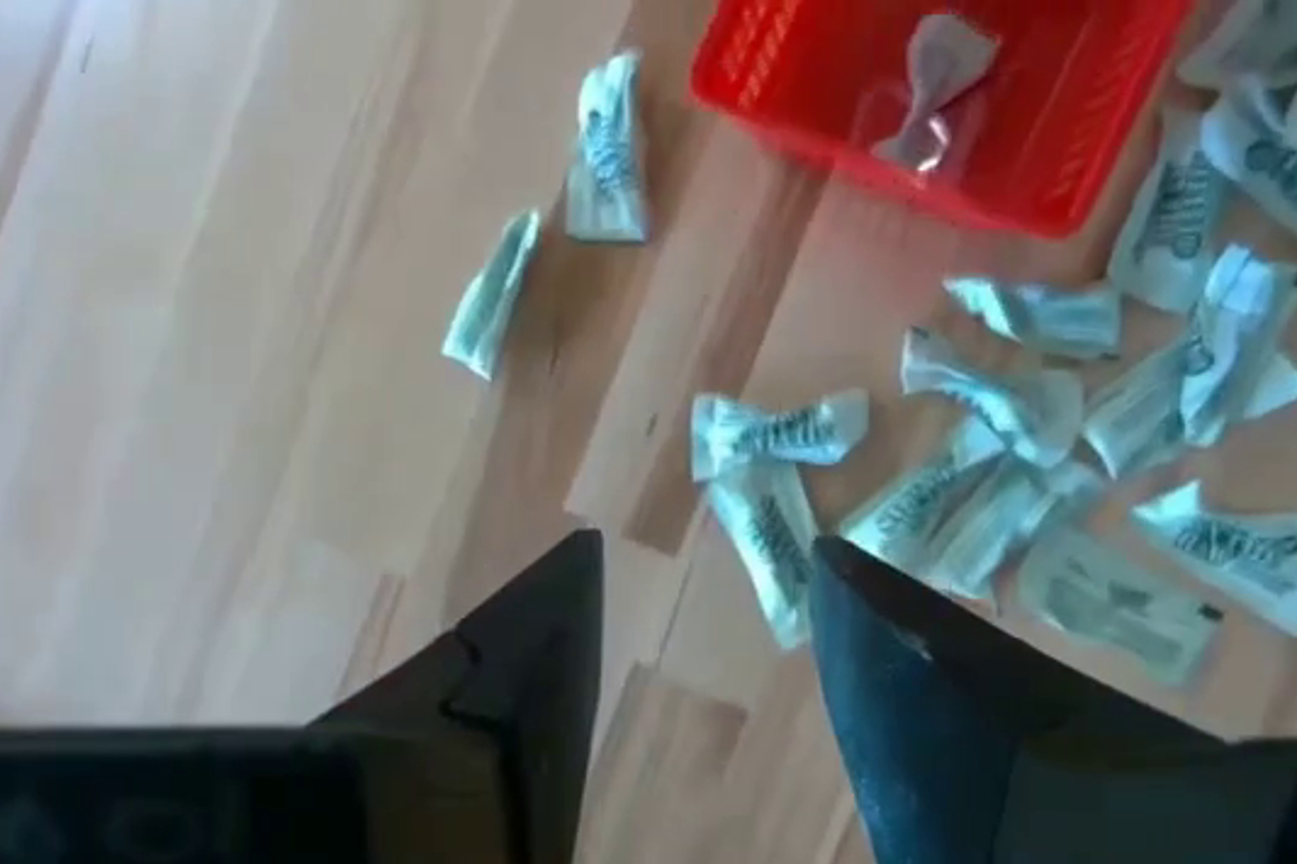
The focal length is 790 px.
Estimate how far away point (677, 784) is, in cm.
27.4
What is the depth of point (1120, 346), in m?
0.251
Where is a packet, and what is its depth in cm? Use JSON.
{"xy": [1281, 563], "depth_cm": 24.1}
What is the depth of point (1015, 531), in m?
0.256
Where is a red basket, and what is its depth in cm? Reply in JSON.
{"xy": [799, 54], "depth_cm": 26.2}
